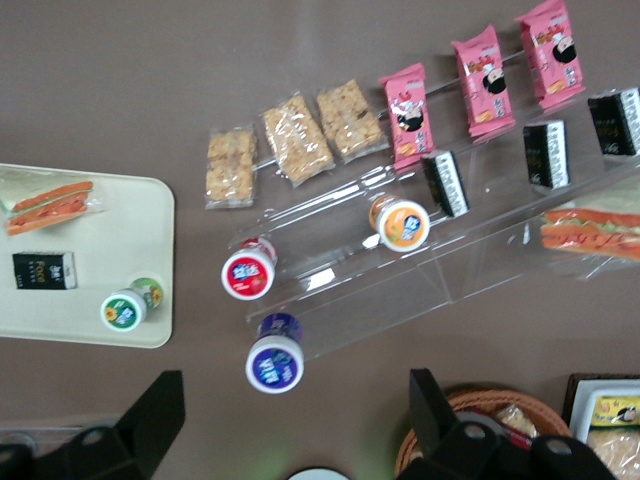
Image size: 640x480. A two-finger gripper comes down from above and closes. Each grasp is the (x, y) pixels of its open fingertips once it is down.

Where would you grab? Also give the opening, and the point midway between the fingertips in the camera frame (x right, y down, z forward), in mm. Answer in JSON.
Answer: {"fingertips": [[378, 248], [418, 195]], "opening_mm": 75, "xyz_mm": [84, -21, 438]}

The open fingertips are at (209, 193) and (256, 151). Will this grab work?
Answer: No

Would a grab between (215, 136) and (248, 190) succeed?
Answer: No

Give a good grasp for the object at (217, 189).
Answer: [[202, 166], [262, 166]]

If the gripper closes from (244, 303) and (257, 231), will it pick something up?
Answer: Yes

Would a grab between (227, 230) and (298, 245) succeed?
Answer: No

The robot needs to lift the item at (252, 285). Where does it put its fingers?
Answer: [[222, 253], [280, 283]]

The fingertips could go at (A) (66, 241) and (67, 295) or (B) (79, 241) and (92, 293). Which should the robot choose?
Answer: A

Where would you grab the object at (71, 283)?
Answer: [[46, 243], [52, 292]]

